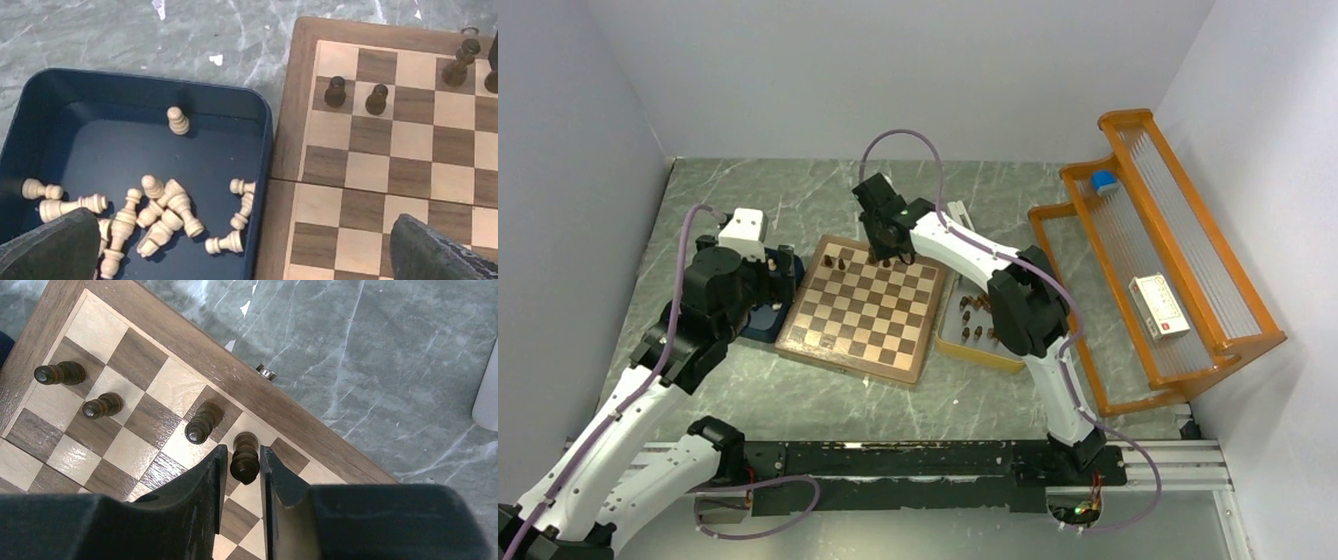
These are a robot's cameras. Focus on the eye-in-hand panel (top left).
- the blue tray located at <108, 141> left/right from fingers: left 12 cm
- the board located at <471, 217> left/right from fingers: right 15 cm
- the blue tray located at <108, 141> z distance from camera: 41 cm
